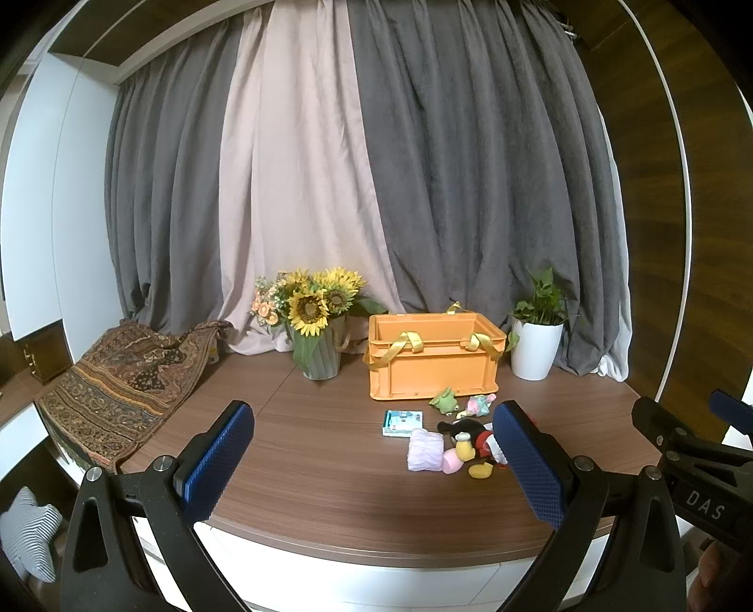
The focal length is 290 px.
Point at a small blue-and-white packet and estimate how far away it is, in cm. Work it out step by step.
Pixel: (401, 422)
Opposite edges: (382, 424), (422, 424)
Apparent size = 422 - 382 = 40 px
Physical size ≈ 7.2 cm
Distance = focal length · physical size / apparent size = 290 · 7.2 / 40 = 52.2 cm
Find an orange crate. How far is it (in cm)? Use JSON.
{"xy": [431, 363], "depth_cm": 58.8}
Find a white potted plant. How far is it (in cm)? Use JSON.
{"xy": [537, 339], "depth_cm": 60.5}
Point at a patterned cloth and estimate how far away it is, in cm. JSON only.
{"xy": [127, 377], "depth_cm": 59.2}
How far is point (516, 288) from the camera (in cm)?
78.2
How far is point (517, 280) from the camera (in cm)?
76.9
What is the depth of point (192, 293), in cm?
82.5
